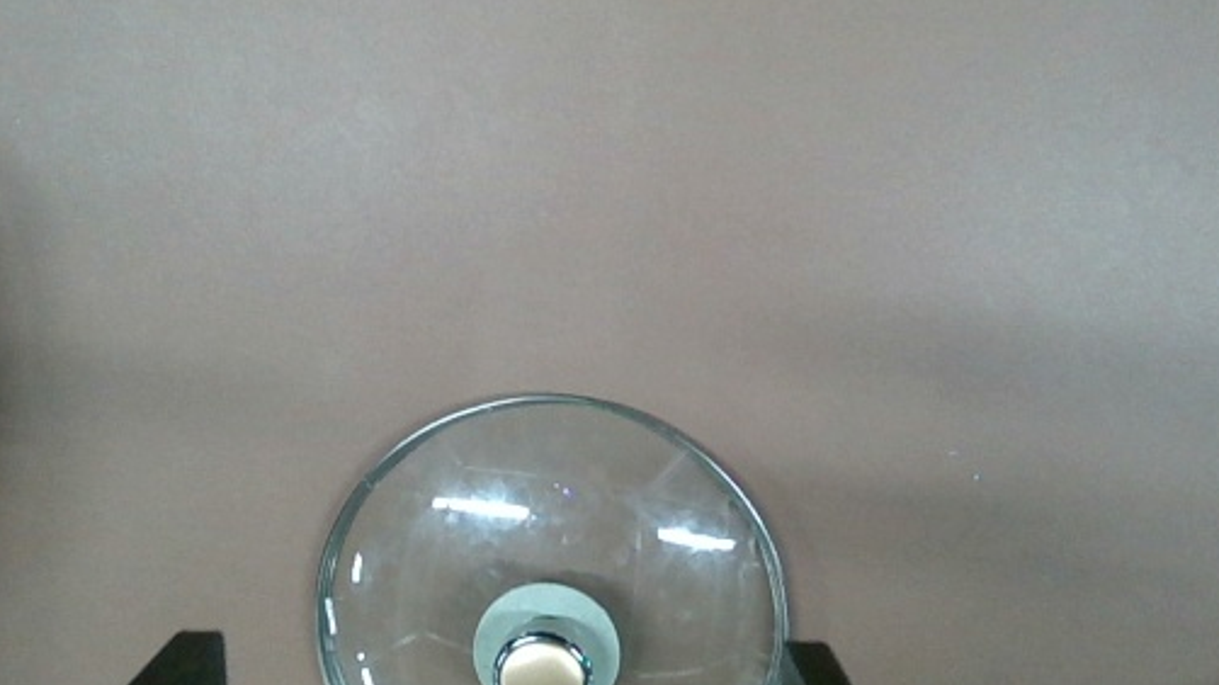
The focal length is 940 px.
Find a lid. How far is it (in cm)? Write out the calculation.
Pixel: (552, 606)
Endpoints: (319, 620), (785, 620)
Apparent span = 785 − 319 = 466 px
Physical span ≈ 23.9 cm
Depth = focal length × physical span ÷ apparent span = 940 × 23.9 ÷ 466 = 48.2 cm
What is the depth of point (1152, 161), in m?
0.439
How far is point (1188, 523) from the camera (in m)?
0.459
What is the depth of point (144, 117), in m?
0.467
